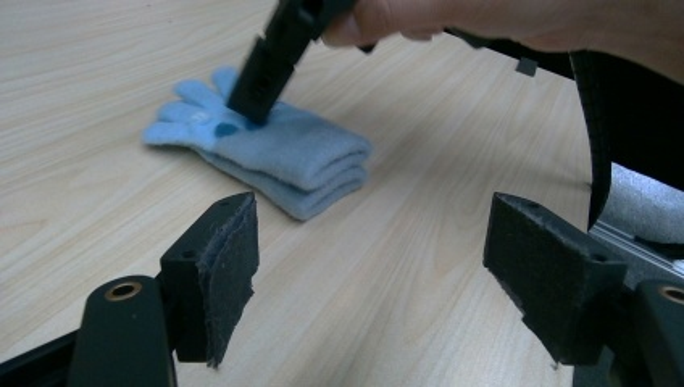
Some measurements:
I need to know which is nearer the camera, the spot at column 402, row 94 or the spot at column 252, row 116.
The spot at column 252, row 116

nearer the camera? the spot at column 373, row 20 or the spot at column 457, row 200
The spot at column 373, row 20

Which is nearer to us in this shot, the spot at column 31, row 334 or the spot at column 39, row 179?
The spot at column 31, row 334

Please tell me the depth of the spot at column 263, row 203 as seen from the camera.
19.4 centimetres

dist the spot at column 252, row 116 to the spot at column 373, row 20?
8.3 centimetres

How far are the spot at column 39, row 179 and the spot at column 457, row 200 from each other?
23.5 centimetres

